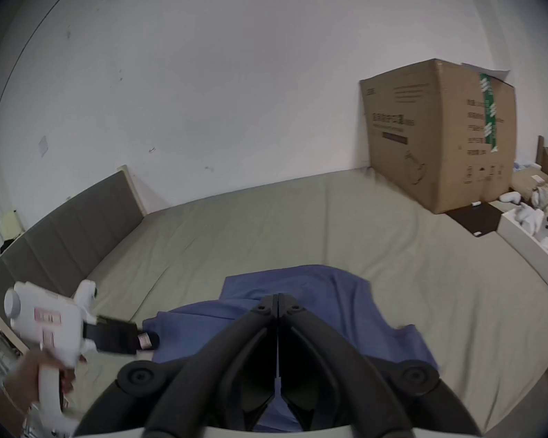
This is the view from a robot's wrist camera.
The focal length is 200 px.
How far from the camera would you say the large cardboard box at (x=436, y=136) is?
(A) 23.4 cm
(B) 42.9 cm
(B) 42.9 cm

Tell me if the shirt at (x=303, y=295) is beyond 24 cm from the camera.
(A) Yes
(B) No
(A) Yes

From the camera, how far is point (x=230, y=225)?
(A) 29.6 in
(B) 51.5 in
(A) 29.6 in

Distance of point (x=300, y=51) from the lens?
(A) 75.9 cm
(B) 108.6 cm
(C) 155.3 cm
(A) 75.9 cm

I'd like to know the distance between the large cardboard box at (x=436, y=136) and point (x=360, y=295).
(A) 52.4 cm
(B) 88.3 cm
(A) 52.4 cm

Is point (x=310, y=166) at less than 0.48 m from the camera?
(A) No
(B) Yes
(A) No

